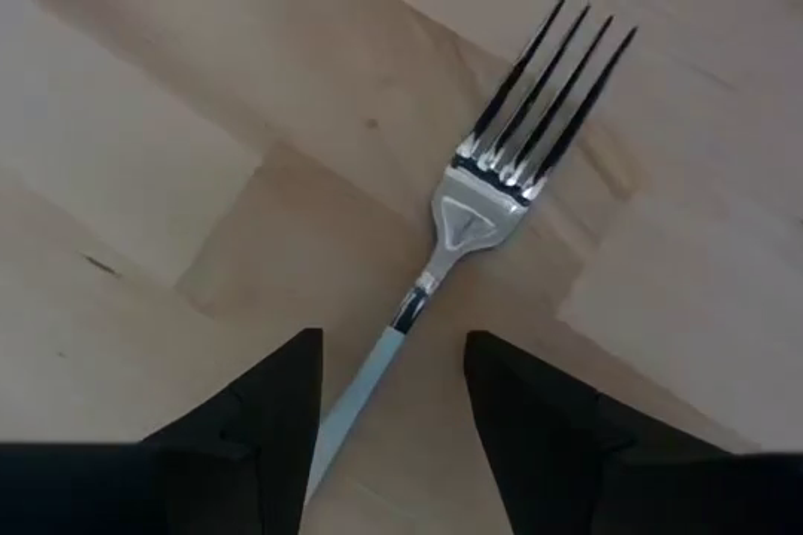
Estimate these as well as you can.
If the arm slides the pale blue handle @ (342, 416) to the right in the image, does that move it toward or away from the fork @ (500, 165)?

toward

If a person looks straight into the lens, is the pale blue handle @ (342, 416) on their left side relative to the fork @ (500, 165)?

no

